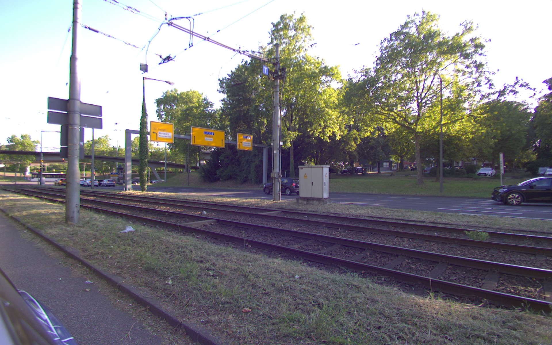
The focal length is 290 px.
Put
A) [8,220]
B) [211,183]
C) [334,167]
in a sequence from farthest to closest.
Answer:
[211,183], [334,167], [8,220]

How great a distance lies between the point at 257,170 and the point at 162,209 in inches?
1158

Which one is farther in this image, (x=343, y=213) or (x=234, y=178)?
(x=234, y=178)

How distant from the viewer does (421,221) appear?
357 inches

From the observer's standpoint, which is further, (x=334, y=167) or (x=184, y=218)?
(x=334, y=167)

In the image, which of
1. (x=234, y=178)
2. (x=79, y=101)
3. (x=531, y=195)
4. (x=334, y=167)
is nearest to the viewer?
(x=79, y=101)

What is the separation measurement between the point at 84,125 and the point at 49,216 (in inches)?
133

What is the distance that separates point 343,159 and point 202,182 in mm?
25541

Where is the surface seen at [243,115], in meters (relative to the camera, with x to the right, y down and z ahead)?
(-4.63, -8.78, 46.49)

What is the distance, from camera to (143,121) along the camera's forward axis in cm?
2495

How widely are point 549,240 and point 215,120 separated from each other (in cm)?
5358

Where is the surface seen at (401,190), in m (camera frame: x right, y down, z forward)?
(12.54, 1.78, 27.73)

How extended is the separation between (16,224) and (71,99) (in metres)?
4.25

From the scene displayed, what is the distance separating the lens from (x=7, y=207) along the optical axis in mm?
13237

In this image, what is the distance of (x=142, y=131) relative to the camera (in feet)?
81.5

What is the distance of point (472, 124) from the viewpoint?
27558 millimetres

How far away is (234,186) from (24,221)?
36375 millimetres

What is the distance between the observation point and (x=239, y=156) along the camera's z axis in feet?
159

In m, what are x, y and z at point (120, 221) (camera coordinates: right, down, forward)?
(-4.69, 1.49, 8.86)

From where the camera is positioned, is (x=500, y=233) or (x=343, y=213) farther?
(x=343, y=213)

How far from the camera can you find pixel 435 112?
99.1ft

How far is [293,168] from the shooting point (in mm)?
40445

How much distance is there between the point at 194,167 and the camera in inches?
2892
